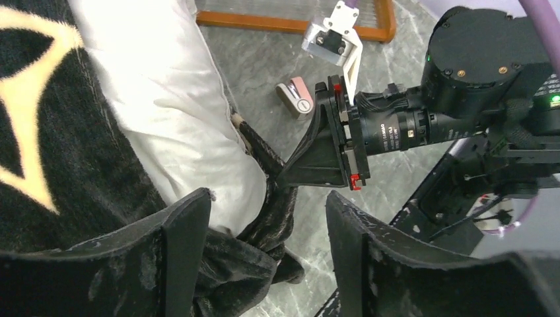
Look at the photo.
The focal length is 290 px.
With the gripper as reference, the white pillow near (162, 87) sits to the left.
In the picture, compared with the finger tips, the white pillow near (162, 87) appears higher.
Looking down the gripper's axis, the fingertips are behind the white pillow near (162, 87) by 0.09 m.
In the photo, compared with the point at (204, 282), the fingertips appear higher.
